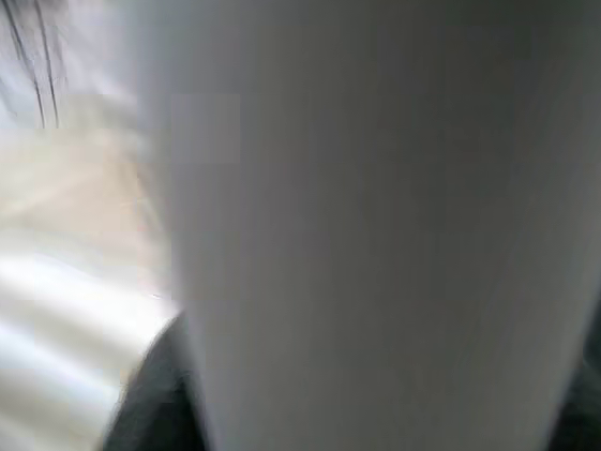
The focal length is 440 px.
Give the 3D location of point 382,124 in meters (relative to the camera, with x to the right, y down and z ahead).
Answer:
(0.008, -0.010, 0.043)

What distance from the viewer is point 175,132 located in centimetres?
5.0

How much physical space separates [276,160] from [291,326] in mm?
21

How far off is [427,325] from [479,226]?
0.044ft

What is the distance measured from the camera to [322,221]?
0.155ft

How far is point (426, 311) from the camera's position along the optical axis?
5.0cm

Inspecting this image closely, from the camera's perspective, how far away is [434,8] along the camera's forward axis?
1.47 inches

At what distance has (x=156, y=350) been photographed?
69 mm

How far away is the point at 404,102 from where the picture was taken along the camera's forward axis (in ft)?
0.14

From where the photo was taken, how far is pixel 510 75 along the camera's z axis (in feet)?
0.13

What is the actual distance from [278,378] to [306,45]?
0.04 meters

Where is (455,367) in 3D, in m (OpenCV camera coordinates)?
(0.019, 0.018, 0.054)

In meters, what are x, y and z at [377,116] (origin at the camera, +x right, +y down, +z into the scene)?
(0.008, -0.011, 0.042)

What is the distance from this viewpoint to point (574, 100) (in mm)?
42

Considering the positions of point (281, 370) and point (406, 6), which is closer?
point (406, 6)

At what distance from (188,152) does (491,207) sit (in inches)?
1.35

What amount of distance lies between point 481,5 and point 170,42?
0.03 metres

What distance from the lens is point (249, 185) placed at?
0.05 meters
